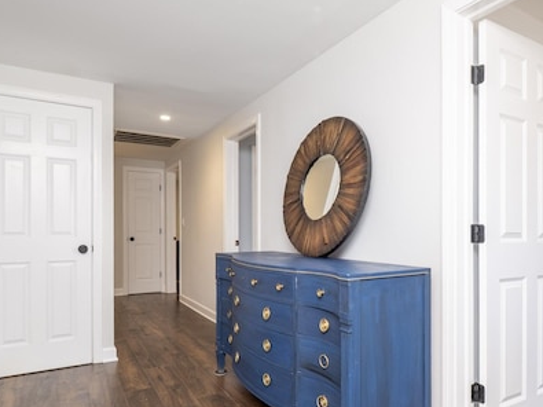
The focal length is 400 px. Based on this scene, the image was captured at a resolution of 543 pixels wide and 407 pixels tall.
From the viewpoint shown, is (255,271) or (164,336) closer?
(255,271)

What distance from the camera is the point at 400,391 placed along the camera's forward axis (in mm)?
1668

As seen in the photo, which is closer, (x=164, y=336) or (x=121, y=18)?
(x=121, y=18)

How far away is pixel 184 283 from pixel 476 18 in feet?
16.6

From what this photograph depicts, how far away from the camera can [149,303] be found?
6158 mm

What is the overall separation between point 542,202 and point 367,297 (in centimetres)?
113

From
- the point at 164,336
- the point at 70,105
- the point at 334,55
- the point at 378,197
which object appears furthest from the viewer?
the point at 164,336

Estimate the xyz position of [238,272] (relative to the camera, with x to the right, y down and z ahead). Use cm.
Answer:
(-19, 44, 256)

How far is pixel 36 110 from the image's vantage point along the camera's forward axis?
137 inches

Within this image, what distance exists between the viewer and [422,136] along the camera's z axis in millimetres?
1936

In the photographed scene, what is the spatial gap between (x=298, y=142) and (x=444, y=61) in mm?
1395

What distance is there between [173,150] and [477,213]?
213 inches

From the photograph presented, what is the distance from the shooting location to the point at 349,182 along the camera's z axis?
2347 mm

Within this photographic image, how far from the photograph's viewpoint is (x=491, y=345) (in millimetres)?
1709

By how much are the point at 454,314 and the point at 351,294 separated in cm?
53

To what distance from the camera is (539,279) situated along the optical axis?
6.17 ft

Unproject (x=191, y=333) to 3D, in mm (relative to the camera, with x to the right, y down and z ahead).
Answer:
(-796, 1357, 4270)

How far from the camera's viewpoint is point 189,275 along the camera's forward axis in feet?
18.8

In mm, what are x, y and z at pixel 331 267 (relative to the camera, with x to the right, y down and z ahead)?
(301, 313, 1922)

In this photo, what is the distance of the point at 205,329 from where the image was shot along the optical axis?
174 inches

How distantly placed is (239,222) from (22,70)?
88.1 inches

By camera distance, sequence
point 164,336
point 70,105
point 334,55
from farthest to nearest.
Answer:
point 164,336 → point 70,105 → point 334,55

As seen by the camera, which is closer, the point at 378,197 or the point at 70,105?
the point at 378,197
